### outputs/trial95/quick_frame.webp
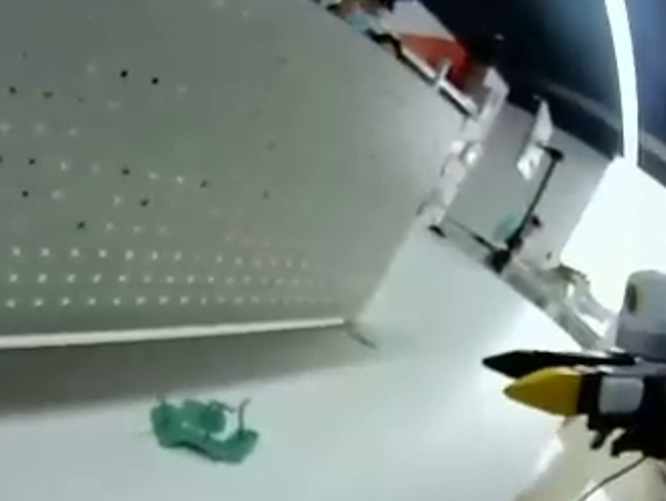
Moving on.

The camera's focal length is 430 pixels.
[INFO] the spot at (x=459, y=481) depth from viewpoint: 0.461 m
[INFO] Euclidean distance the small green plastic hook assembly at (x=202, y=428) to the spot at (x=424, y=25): 4.542 m
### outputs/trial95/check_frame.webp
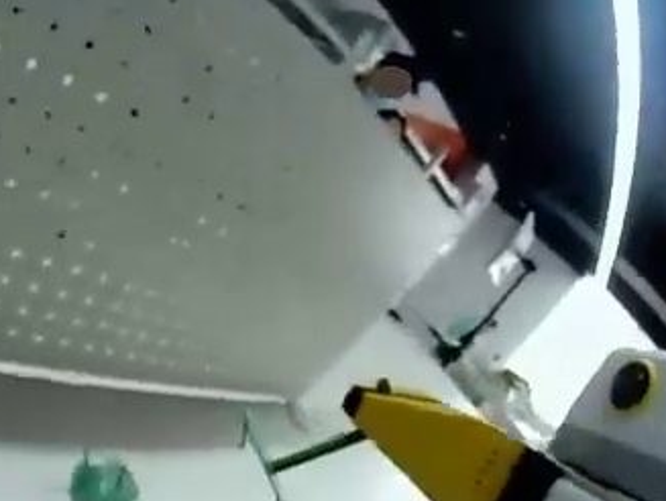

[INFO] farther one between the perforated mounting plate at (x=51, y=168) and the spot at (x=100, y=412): the spot at (x=100, y=412)
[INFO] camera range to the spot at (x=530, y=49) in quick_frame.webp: 3.919 m
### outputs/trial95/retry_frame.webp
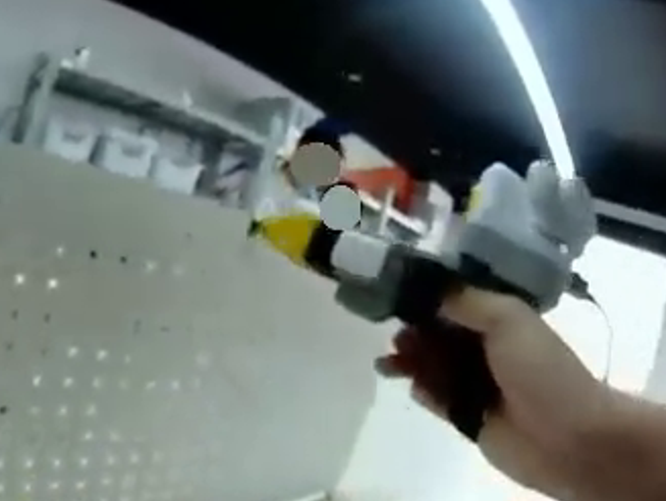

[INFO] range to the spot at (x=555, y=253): 0.204 m
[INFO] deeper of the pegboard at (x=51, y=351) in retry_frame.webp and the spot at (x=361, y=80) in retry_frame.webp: the spot at (x=361, y=80) in retry_frame.webp
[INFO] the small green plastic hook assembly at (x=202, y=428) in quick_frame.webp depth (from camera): 0.344 m
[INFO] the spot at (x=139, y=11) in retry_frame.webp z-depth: 2.522 m
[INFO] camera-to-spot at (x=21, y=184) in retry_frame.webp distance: 0.230 m
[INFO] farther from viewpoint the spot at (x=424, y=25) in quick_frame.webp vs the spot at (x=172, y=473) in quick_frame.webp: the spot at (x=424, y=25) in quick_frame.webp
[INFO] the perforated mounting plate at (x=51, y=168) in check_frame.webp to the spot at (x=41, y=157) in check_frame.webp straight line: 0.011 m
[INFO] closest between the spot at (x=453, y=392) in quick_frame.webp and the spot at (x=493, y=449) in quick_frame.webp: the spot at (x=493, y=449) in quick_frame.webp
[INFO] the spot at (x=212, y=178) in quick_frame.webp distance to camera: 0.378 m
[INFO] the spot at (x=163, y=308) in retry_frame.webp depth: 0.335 m
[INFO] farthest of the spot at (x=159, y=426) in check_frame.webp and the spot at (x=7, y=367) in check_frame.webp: the spot at (x=159, y=426) in check_frame.webp
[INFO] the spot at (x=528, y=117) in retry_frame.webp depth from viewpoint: 3.577 m
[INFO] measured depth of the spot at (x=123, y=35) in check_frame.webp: 0.220 m
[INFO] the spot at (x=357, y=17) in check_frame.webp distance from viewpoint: 2.908 m
